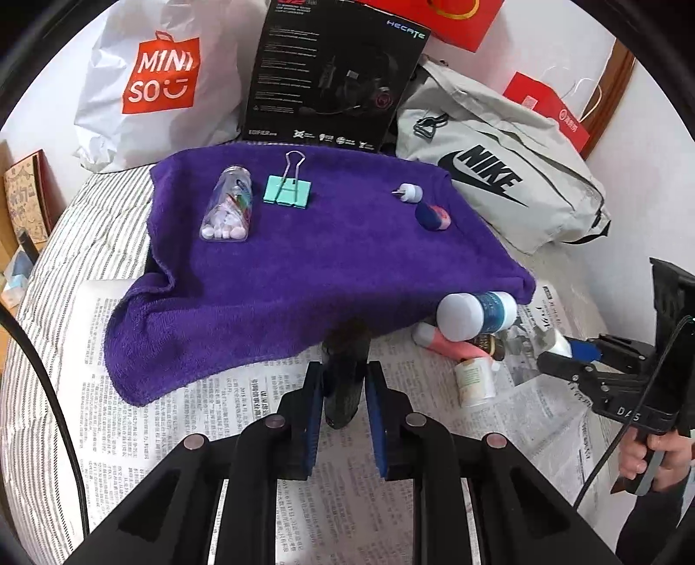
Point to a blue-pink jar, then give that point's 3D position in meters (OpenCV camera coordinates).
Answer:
[432,216], at (0.098, -0.094, 0.273)

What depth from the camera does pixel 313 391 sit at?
0.309 feet

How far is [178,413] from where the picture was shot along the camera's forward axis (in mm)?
124

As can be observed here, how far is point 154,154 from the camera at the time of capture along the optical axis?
22.6 centimetres

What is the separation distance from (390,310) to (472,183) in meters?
0.283

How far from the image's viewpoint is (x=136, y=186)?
21.3 cm

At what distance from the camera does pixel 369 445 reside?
5.77 inches

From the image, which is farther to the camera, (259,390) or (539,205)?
(539,205)

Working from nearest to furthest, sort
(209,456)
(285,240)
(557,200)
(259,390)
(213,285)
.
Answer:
(209,456), (259,390), (213,285), (285,240), (557,200)

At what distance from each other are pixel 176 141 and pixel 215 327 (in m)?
0.258

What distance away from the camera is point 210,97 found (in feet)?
0.676

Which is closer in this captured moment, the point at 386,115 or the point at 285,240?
the point at 285,240

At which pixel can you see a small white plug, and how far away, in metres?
(408, 192), 0.291 metres

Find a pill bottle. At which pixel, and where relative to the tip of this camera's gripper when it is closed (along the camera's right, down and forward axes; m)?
[228,204], offset (-0.084, -0.105, 0.043)

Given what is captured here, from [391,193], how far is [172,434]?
323 mm

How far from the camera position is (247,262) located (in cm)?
19.3

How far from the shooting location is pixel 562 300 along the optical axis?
12.73 inches

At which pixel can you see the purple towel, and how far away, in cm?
[304, 261], 20.8 cm

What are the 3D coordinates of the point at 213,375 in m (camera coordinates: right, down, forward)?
(-0.079, 0.045, 0.145)

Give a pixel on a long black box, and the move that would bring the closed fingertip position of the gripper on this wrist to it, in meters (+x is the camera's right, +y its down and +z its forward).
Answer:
(345, 374), offset (0.001, -0.005, -0.022)

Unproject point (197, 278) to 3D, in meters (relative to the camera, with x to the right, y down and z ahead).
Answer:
(-0.105, -0.017, 0.172)

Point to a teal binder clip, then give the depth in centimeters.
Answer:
[288,189], 23.5 centimeters

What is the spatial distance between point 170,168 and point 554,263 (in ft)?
1.972
